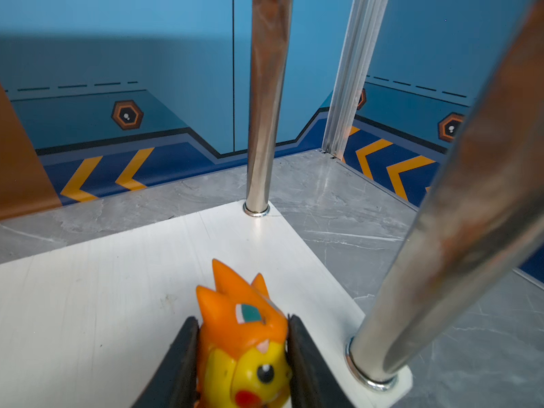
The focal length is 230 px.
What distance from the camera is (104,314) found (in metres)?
0.152

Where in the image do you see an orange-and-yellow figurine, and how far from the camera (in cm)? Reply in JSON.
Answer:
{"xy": [242, 339], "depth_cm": 7.3}

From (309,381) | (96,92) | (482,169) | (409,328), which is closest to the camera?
(309,381)

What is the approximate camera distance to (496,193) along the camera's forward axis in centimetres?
8.1

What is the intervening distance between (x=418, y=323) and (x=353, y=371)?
0.198ft

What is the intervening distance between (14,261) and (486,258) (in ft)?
1.005

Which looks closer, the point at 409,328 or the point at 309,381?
the point at 309,381

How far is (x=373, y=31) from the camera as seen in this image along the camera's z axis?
466mm

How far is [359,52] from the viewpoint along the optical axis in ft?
1.597

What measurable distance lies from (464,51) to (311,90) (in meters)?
0.244

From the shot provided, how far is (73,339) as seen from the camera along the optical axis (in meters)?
0.137

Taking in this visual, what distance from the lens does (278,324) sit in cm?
8.2

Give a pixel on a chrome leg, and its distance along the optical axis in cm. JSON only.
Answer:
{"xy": [454, 247], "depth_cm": 9.5}

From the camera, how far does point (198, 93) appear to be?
383 mm

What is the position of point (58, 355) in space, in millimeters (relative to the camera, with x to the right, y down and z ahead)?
(-133, 89, 130)

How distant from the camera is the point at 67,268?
17.3 centimetres

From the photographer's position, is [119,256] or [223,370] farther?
[119,256]

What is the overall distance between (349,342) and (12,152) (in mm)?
464

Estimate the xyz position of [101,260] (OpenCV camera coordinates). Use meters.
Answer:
(-0.149, 0.046, 0.184)
